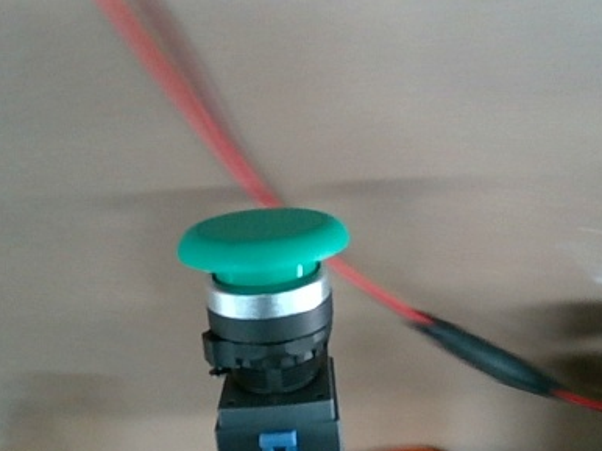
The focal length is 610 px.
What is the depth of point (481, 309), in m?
0.208
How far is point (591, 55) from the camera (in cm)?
17.2
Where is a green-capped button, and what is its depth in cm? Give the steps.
Pixel: (256, 248)
Edge pixels: (178, 247), (343, 247)
Size in pixels = 343 - 178 = 165 px
Actual size: about 3.6 cm
Depth = focal length * actual size / size in pixels = 610 * 3.6 / 165 = 13.3 cm
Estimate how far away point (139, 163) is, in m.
0.180
